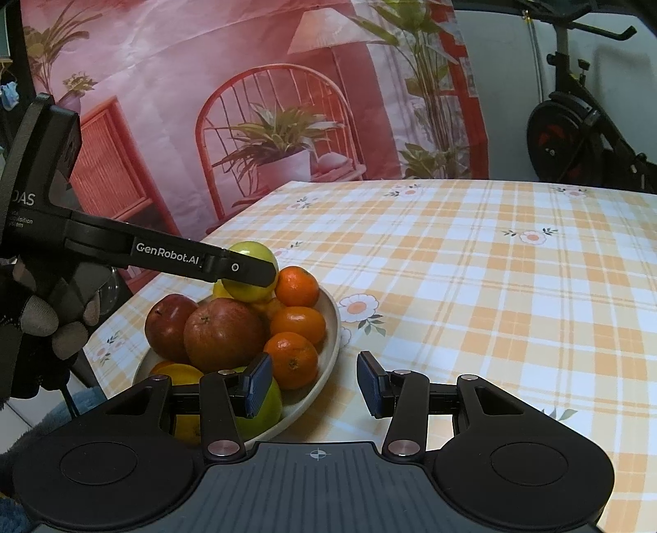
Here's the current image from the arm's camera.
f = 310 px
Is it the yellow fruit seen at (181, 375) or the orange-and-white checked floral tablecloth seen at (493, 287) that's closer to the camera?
I'd say the yellow fruit.
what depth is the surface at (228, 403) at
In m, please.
That's 0.076 meters.
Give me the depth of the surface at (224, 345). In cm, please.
20.8 centimeters or so.
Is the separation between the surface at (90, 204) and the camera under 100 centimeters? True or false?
true
